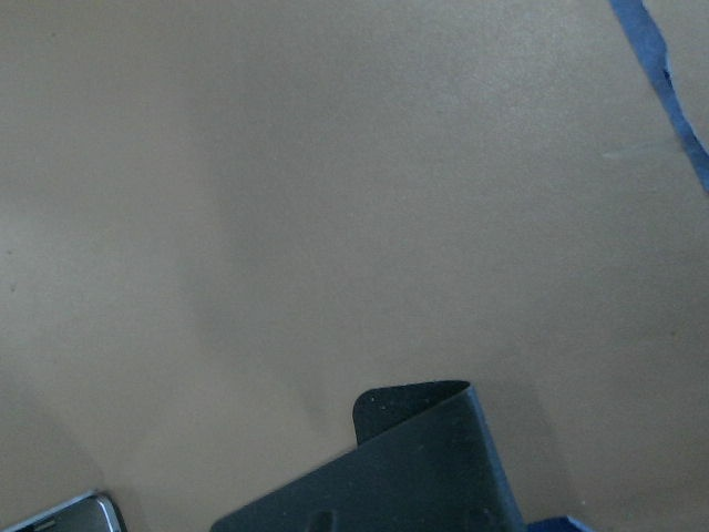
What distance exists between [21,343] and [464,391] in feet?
0.809

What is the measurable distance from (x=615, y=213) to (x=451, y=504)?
0.400 ft

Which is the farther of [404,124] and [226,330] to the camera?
[226,330]

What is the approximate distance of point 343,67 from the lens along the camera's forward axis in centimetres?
22.6

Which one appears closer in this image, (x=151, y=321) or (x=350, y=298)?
(x=350, y=298)

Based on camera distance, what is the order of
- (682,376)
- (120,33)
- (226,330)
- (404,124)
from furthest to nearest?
(120,33) > (226,330) > (404,124) > (682,376)

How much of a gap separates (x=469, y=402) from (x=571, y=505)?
53mm

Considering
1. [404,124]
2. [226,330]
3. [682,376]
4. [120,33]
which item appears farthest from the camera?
[120,33]

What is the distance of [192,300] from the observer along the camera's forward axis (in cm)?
24.7

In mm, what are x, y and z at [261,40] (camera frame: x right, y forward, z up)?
(-44, 241, 105)

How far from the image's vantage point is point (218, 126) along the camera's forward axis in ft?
0.811

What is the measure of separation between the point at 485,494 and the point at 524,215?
103mm

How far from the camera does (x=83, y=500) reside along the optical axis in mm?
250

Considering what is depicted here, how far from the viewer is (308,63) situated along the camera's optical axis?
23.2 centimetres

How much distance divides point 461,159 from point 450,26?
56mm

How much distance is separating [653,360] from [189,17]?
257 millimetres

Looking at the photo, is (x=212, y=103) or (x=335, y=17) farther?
(x=212, y=103)

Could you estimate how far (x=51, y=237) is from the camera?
28.1 cm

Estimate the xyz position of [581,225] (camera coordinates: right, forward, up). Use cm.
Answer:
(8.3, 19.0, 1.4)

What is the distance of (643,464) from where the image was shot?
7.03 inches

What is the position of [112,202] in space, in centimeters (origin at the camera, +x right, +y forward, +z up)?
(-12.7, 26.8, 3.2)

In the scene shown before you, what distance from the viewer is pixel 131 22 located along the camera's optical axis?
10.60 inches

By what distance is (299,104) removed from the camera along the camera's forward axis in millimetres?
233
